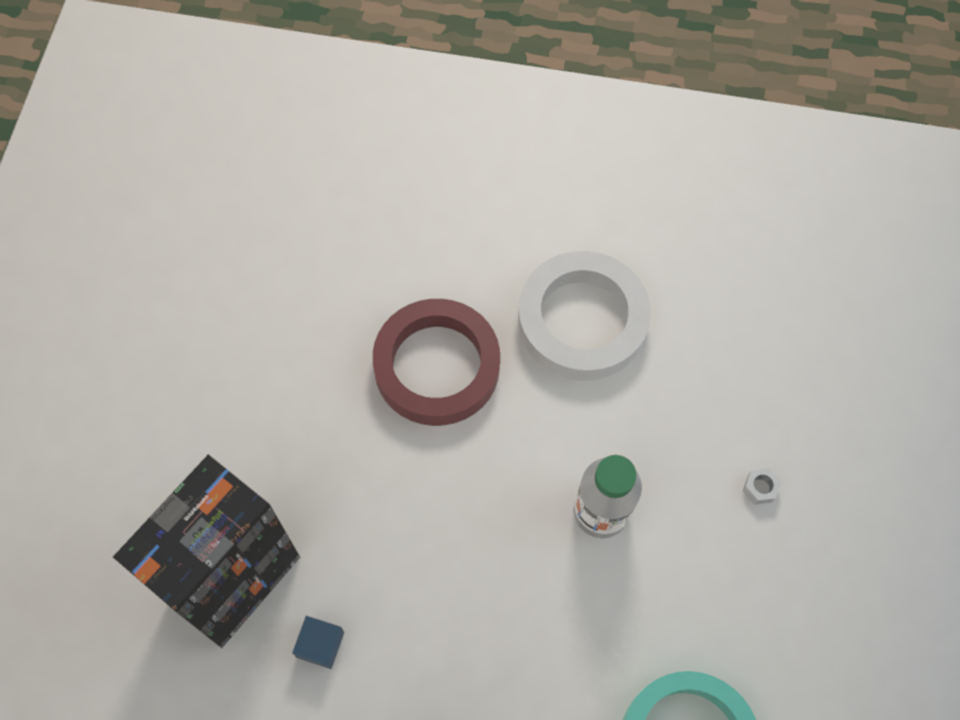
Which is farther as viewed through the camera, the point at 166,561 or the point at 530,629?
the point at 530,629

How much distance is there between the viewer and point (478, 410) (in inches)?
37.98

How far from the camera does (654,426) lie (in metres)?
0.962

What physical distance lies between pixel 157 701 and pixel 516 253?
481 millimetres

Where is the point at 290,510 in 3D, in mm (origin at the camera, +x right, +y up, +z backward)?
(-155, -123, -930)

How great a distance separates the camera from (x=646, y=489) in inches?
37.02

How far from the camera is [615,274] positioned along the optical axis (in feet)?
3.253

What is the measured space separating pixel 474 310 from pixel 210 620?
0.338m

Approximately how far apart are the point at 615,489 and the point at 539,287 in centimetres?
22.4

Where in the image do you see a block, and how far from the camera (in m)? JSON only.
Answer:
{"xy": [318, 642], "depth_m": 0.863}

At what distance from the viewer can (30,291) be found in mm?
1005

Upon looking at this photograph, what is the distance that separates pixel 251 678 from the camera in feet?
2.878

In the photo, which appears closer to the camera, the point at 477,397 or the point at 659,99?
the point at 477,397

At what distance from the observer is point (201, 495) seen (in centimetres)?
77.1

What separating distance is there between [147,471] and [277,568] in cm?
15.2

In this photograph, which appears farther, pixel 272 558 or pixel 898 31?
pixel 898 31

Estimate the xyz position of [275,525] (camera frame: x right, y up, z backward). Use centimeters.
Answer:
(-14.6, -11.8, -80.9)

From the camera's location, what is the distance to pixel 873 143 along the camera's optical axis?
3.533ft
